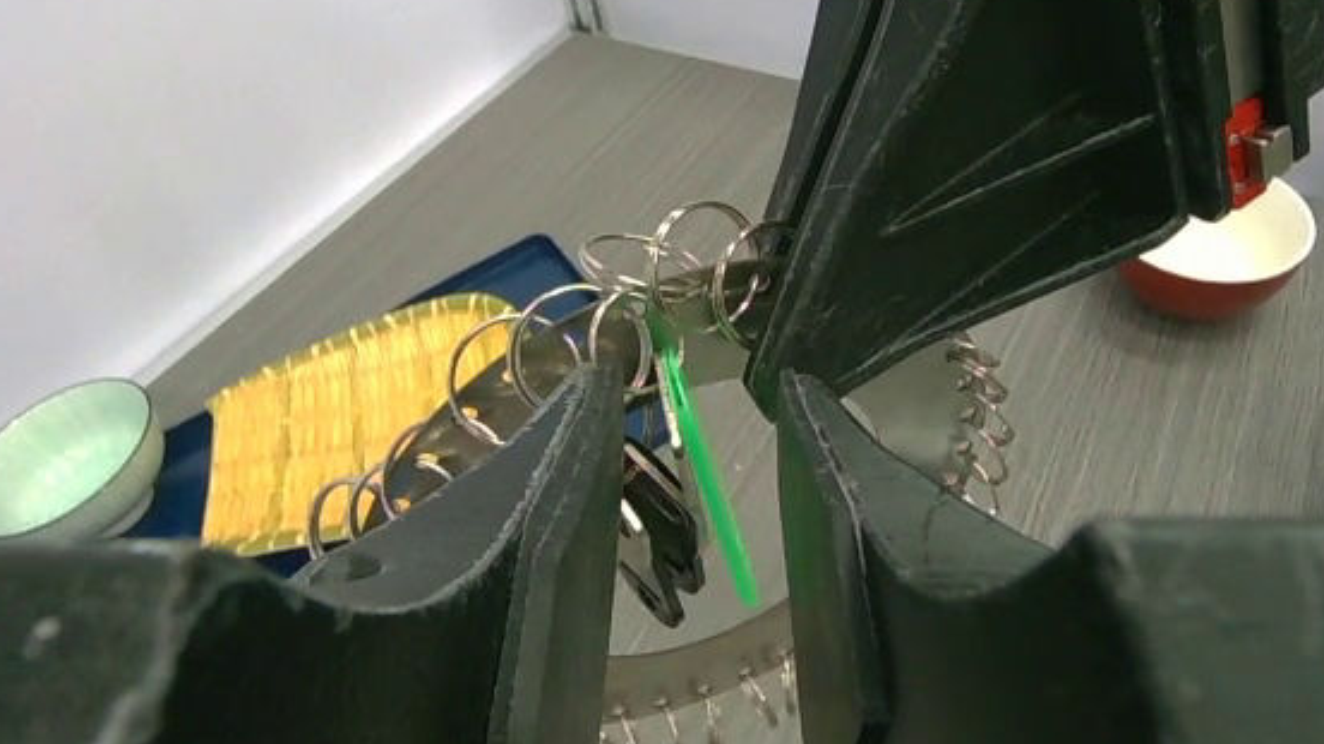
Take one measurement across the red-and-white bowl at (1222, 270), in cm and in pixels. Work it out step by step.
Real span ≈ 10.5 cm
Edge pixels: (1145, 301), (1312, 217)
Span in pixels = sqrt((1312 - 1145)^2 + (301 - 217)^2) = 187 px
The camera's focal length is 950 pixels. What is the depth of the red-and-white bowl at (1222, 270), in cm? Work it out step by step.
Depth = focal length * real span / span in pixels = 950 * 10.5 / 187 = 53.3 cm
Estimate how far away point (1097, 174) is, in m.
0.164
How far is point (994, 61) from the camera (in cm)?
14.7
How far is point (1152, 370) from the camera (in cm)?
56.1
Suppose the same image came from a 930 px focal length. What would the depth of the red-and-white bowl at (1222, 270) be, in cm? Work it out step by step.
Depth = focal length * real span / span in pixels = 930 * 10.5 / 187 = 52.2 cm
